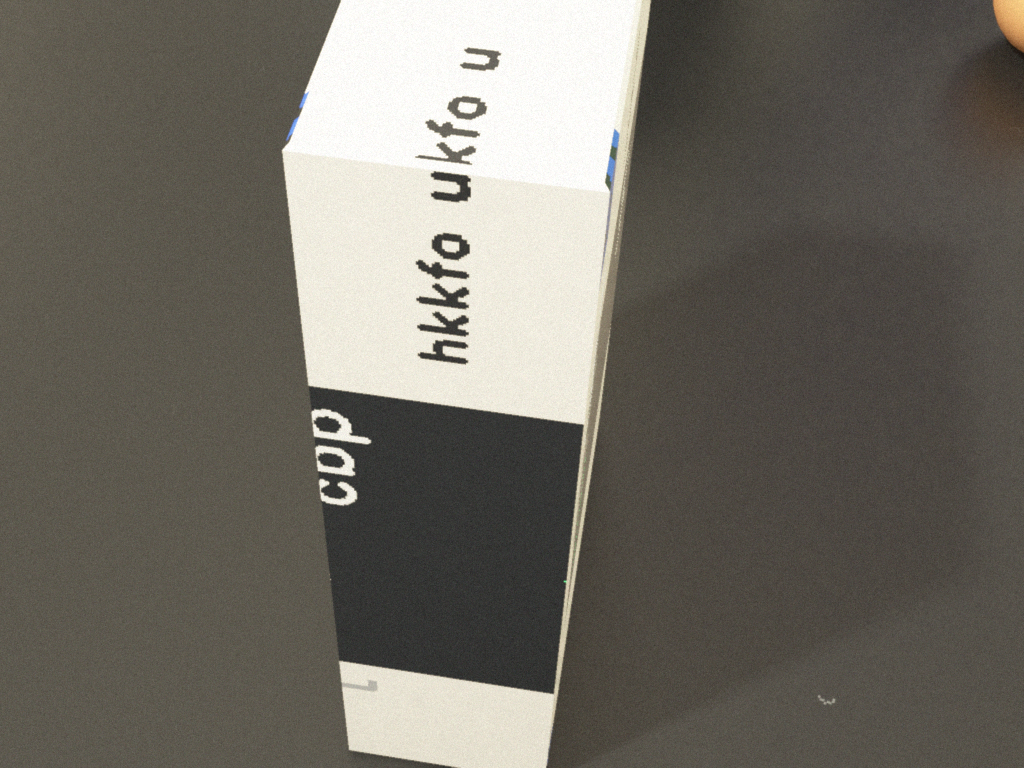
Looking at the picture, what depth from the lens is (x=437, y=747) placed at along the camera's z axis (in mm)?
294

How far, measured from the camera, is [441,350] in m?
0.203

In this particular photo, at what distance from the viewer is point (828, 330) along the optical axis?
0.382 meters

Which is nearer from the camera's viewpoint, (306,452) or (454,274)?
(454,274)

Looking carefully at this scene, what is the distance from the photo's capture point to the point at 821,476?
0.351 metres

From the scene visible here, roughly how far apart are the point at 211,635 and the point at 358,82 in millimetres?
166

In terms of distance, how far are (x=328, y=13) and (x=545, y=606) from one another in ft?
0.898

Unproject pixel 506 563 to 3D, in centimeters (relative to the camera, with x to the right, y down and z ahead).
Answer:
(-0.1, 2.9, 24.0)

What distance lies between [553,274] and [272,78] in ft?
0.908

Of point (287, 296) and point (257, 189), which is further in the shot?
point (257, 189)

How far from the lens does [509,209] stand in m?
0.181

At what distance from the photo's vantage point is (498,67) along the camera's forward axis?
0.625 feet

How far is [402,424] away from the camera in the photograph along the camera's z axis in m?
0.217

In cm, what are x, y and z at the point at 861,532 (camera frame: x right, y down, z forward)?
(8.1, 3.4, 34.1)

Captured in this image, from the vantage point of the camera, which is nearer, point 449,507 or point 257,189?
point 449,507

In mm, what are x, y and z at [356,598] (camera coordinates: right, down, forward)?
(-27, 37, 256)

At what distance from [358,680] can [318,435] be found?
0.074 metres

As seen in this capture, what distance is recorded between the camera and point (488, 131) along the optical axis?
18.2cm

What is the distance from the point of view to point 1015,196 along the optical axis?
41.9 cm

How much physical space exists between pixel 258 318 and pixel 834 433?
14.8 centimetres

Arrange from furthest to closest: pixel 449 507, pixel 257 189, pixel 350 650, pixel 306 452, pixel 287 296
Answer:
1. pixel 257 189
2. pixel 287 296
3. pixel 306 452
4. pixel 350 650
5. pixel 449 507

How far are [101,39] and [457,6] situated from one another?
0.936 feet

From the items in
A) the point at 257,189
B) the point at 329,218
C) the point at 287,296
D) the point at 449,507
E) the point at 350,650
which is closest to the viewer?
the point at 329,218
